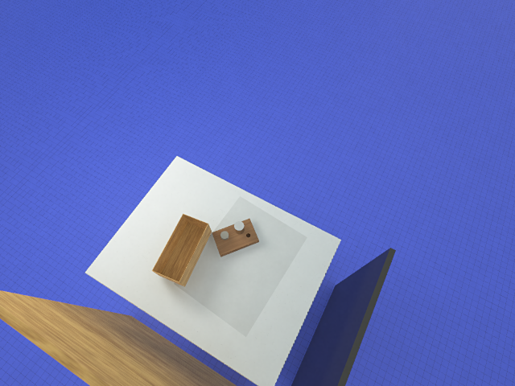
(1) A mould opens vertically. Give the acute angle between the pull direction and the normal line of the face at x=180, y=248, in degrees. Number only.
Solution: 1
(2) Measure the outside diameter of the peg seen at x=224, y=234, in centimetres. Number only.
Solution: 3.0
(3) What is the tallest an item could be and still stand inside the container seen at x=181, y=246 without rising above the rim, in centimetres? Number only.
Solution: 9.4
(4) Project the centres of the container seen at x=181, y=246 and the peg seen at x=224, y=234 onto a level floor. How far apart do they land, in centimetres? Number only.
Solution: 15.8
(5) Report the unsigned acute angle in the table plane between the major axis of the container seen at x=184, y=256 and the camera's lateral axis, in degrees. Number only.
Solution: 68
